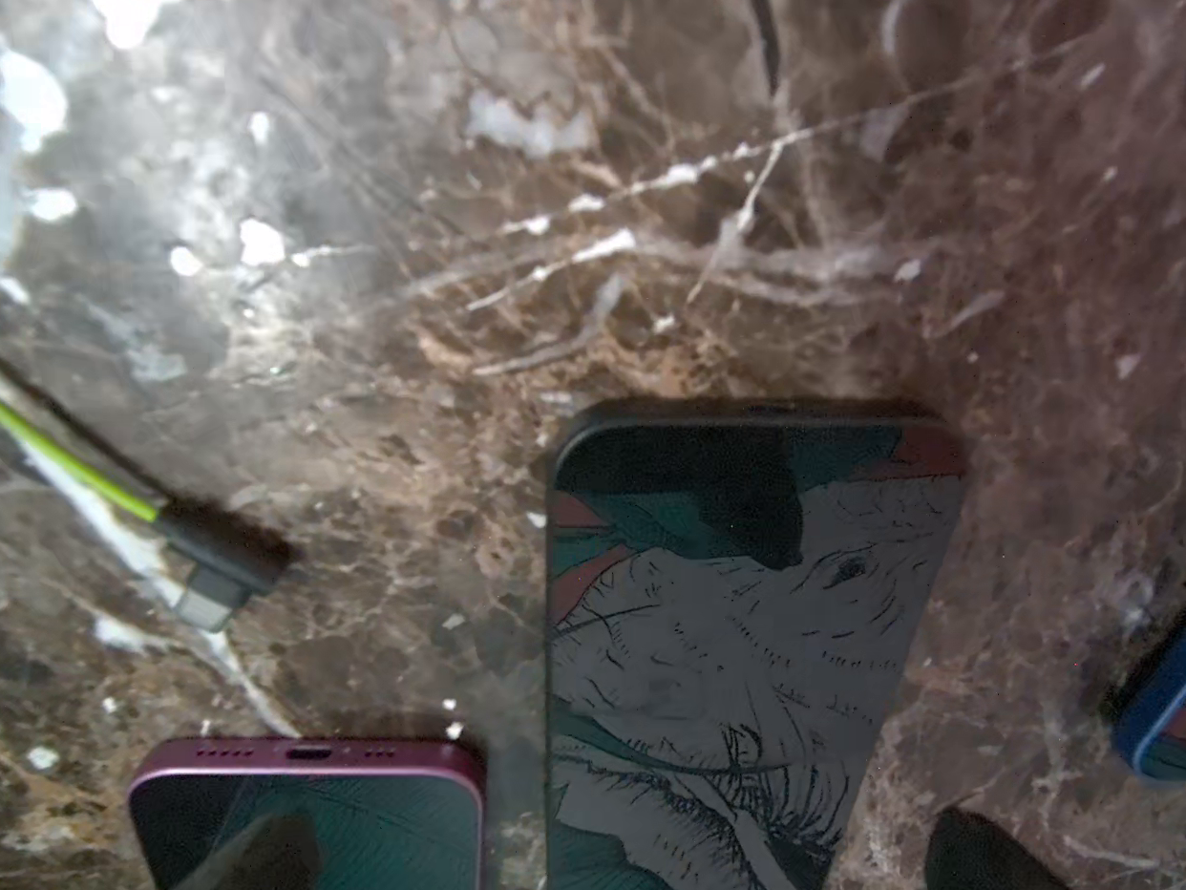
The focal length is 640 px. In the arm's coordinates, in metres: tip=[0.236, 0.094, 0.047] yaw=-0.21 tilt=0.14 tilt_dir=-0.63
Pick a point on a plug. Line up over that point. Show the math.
Plug: pixel (243, 560)
Spot straight below the gripper: (596, 670)
Error right in the image ≈ -0.057 m
Error up in the image ≈ 0.030 m
Image right, in the arm's axes = (cos(yaw), sin(yaw)) = (cos(-0.21), sin(-0.21)) = (0.978, -0.208)
Image up, in the arm's axes = (-sin(yaw), cos(yaw)) = (0.208, 0.978)
Move = error right · image right + error up · image up = -0.057 · (0.978, -0.208) + 0.030 · (0.208, 0.978) = (-0.050, 0.041) m
New position = tip + move = (0.236, 0.094) + (-0.050, 0.041) = (0.186, 0.135) m
Distance to move = √((-0.050)² + 0.041²) = 0.065 m
Already lined up (within 0.02 m)? 0.065 ≥ 0.02, so no
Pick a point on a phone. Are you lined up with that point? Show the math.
Phone: pixel (746, 528)
Spot straight below the gripper: (596, 670)
Error right in the image ≈ 0.026 m
Error up in the image ≈ 0.031 m
Image right, in the arm's axes = (cos(yaw), sin(yaw)) = (cos(-0.21), sin(-0.21)) = (0.978, -0.208)
Image up, in the arm's axes = (-sin(yaw), cos(yaw)) = (0.208, 0.978)
Move = error right · image right + error up · image up = 0.026 · (0.978, -0.208) + 0.031 · (0.208, 0.978) = (0.032, 0.025) m
New position = tip + move = (0.236, 0.094) + (0.032, 0.025) = (0.268, 0.119) m
Distance to move = √(0.032² + 0.025²) = 0.041 m
Lined up (within 0.02 m)? 0.041 ≥ 0.02, so no
